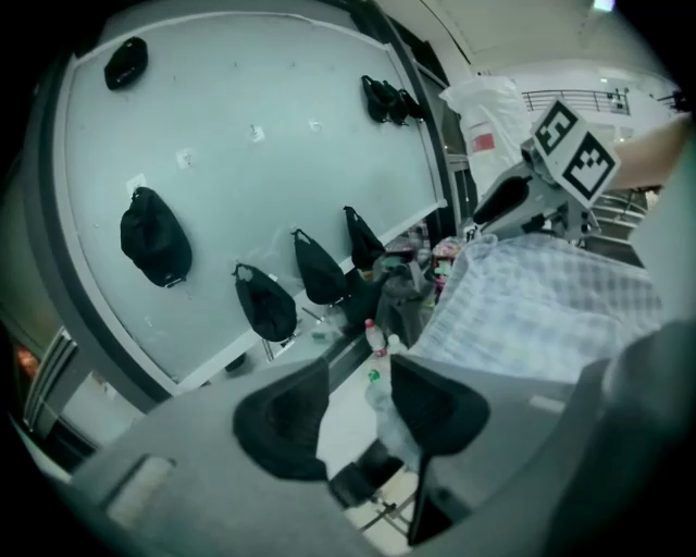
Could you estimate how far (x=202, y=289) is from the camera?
33.8cm

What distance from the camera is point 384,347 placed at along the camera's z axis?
62.2cm

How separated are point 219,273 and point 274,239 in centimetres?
17.9

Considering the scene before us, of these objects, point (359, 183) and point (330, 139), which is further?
point (359, 183)

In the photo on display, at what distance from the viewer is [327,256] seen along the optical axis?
521 mm

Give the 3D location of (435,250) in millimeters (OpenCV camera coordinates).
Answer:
(443, -130, 851)

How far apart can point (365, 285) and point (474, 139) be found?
79.1 centimetres

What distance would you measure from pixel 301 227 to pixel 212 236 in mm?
254

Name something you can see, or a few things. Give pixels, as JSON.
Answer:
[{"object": "garment", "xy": [544, 310]}]

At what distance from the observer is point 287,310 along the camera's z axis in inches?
17.75

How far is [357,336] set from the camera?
0.77m

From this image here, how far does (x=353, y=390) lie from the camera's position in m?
0.57

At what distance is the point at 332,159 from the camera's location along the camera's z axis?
0.51m

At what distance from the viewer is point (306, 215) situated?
1.615ft

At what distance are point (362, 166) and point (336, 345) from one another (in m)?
0.81

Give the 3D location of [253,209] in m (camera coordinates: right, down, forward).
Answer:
(-0.276, -0.177, 0.391)

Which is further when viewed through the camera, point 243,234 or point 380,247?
point 380,247

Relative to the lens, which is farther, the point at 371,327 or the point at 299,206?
the point at 371,327
